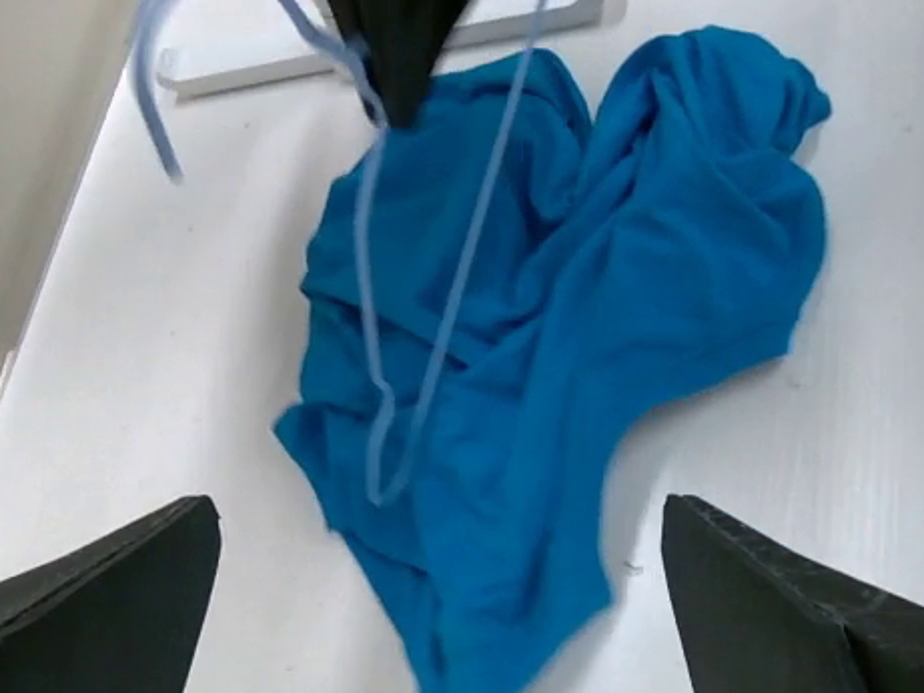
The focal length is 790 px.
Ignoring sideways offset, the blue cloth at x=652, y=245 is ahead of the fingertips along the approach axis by 230 mm.
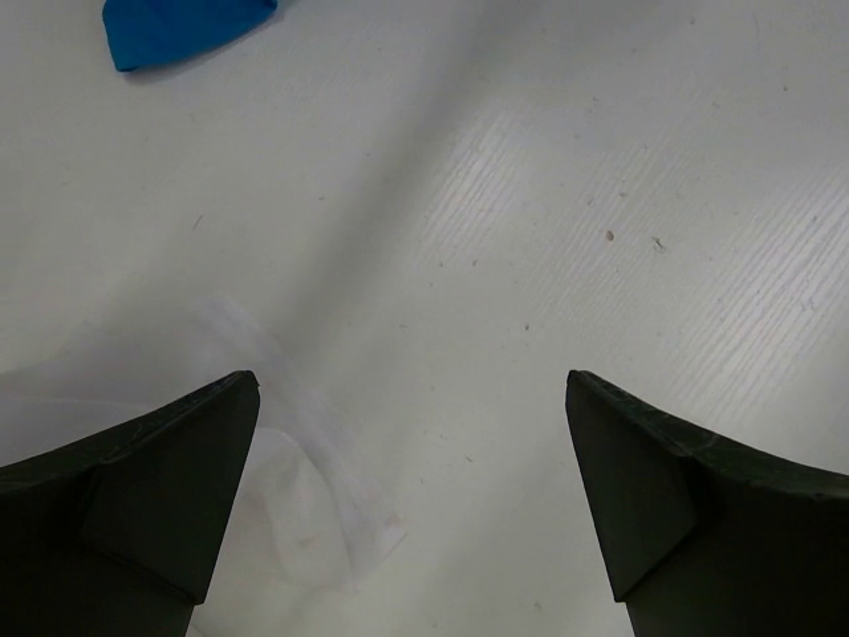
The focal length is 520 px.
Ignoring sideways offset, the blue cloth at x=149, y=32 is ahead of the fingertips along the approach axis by 268 mm.
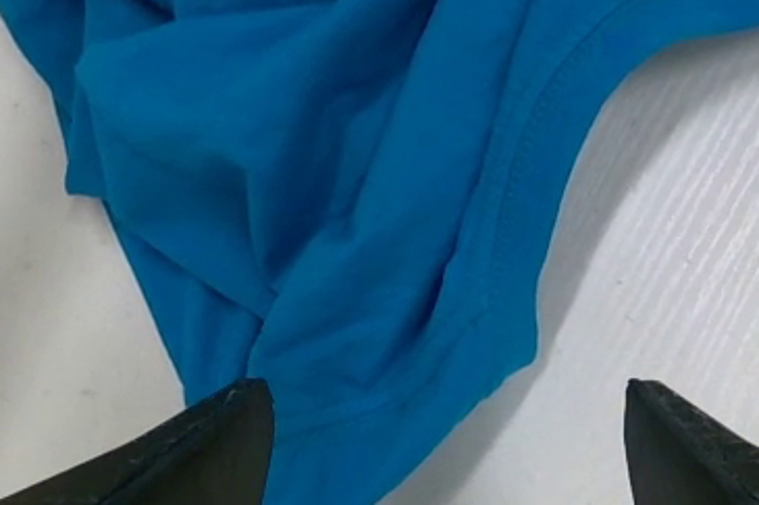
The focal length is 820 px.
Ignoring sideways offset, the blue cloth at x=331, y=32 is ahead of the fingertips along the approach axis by 111 mm.
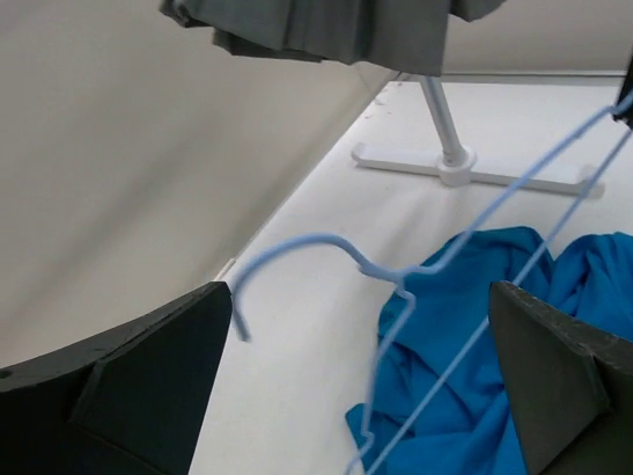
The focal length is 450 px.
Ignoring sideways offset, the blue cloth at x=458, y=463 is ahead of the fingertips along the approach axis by 7 mm.
